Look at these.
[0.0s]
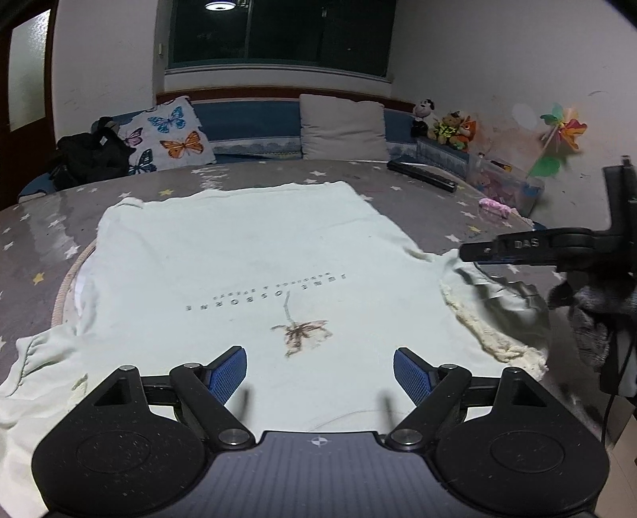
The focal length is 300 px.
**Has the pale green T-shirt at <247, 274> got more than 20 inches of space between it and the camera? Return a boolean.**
False

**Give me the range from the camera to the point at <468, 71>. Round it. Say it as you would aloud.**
Sixty inches

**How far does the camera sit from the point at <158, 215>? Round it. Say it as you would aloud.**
Fourteen inches

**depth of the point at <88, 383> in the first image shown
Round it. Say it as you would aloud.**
Six inches

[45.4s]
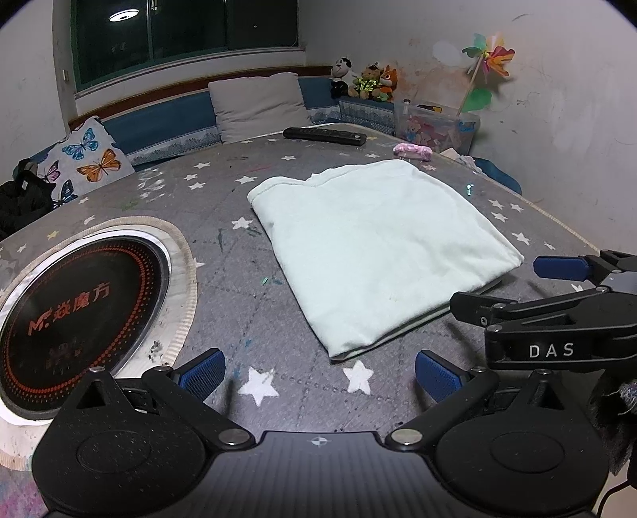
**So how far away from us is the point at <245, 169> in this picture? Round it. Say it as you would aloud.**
Sixteen inches

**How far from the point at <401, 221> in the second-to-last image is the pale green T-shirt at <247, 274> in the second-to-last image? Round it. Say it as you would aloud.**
Nine inches

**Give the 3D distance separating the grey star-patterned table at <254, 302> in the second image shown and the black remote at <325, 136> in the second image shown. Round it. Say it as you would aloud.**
Sixteen inches

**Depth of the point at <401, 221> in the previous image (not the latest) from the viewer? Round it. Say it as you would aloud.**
Sixteen inches

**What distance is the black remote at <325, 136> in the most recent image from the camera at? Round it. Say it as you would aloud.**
Twenty inches

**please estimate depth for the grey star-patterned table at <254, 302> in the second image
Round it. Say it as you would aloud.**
Eight inches

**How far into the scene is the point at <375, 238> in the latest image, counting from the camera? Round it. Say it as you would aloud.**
Nine inches

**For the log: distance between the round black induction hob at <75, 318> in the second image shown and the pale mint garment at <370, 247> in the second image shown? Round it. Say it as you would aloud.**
Eleven inches

